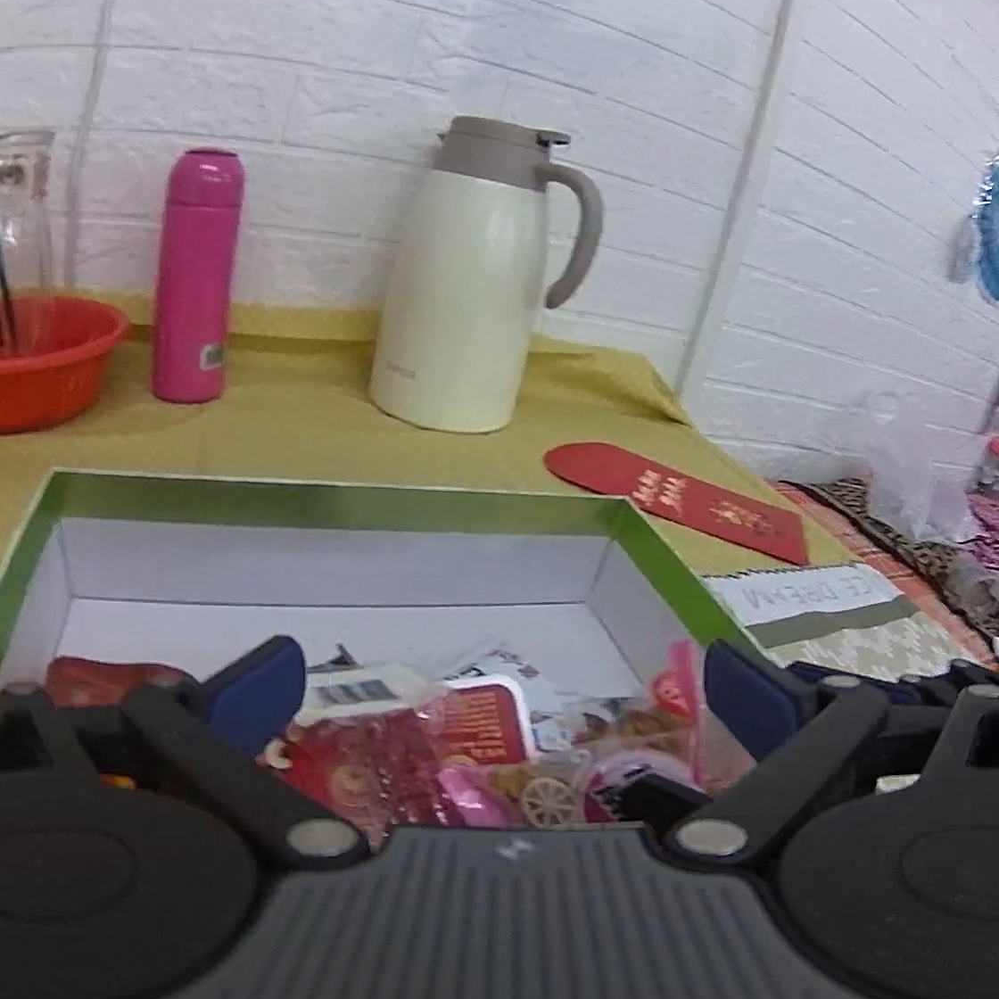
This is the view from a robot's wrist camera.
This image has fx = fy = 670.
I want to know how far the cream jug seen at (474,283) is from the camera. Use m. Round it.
0.51 m.
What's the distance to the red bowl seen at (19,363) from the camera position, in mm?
331 mm.
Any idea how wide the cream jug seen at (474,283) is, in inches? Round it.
6 in.
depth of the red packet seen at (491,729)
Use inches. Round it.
8 in.
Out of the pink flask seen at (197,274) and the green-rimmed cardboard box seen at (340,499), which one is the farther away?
The pink flask.
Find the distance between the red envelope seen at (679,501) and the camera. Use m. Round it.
0.53 m.
